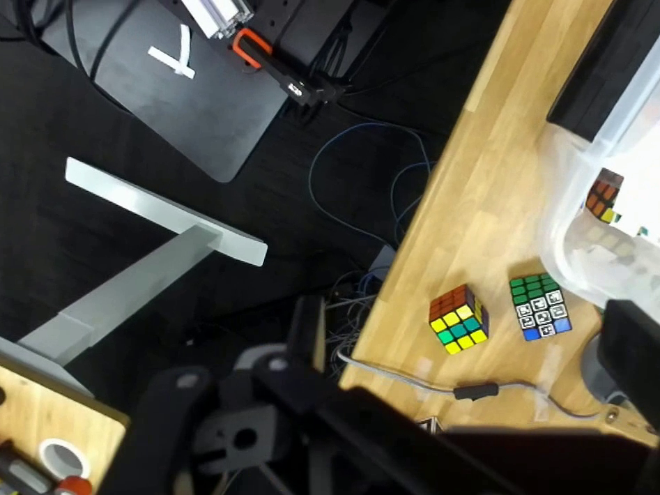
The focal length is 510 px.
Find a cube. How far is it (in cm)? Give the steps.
Pixel: (458, 314)
Endpoints: (444, 294), (473, 345)
Size in pixels = √((473 - 444)² + (345 - 294)²) = 59 px
Real size ≈ 7.3 cm
Distance from the camera = focal length × real size / size in pixels = 510 × 7.3 / 59 = 63.1 cm
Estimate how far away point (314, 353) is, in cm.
12.6
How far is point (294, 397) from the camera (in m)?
0.103
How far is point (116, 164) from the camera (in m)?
1.509
